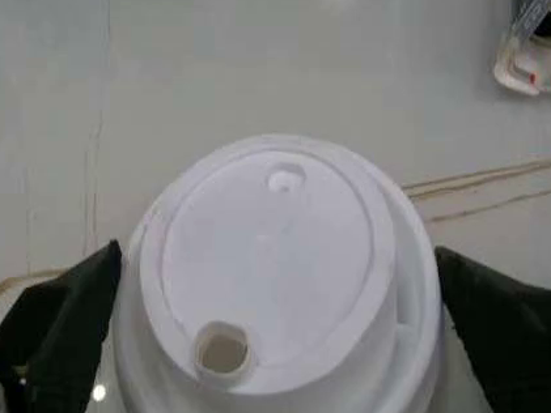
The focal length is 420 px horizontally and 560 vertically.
Q: Give your best guess for how wide the white round lid is. Give it in cm. No need to be exact.
A: 7 cm
Q: Guess how far the white round lid is from the lens. Give it in cm. No need to be exact.
A: 11 cm
